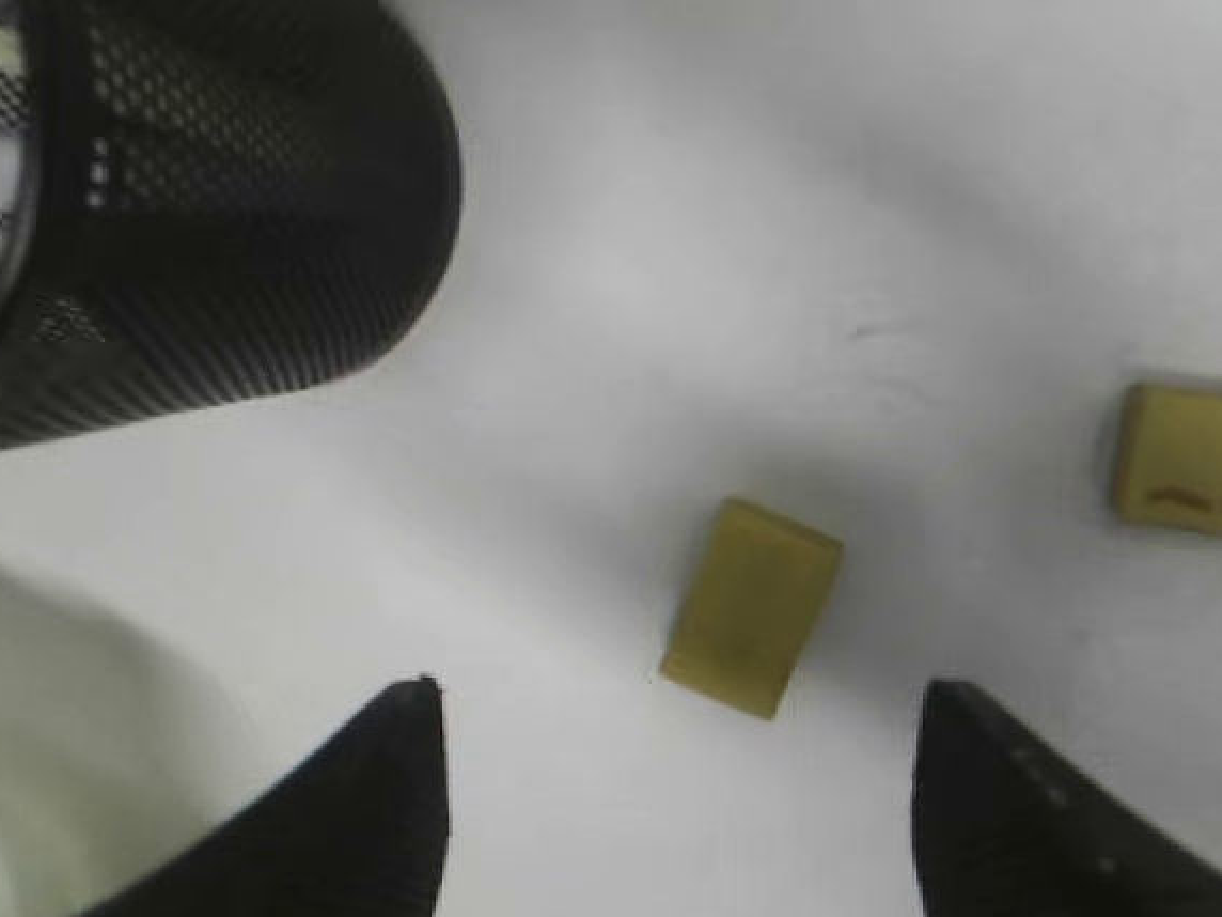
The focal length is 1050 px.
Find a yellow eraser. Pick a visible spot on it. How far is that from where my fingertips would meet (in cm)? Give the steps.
Where the fingertips would meet: at (676, 782), depth ≈ 12.0 cm
Yellow eraser: at (753, 608), depth ≈ 18.5 cm
Forward = object depth − fingertip depth = 18.5 − 12.0 = 6.5 cm
Right of the fingertips ≈ 1.5 cm
Down from the fingertips ≈ -1.1 cm
Total distance = √(forward² + right² + down²) = √(6.5² + 1.5² + (-1.1)²) = 6.8 cm
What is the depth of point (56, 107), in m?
0.099
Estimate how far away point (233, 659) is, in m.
0.208
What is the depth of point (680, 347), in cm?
18.4
